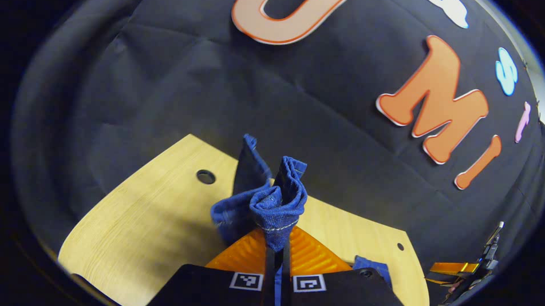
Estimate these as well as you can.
In this photo, of point (x=331, y=15) and point (x=333, y=98), the more distant one is point (x=333, y=98).
distance from point (x=331, y=15) to point (x=236, y=137) is roughly 46.4 cm
The z-distance from the camera to point (x=371, y=205) is 58.0 cm.
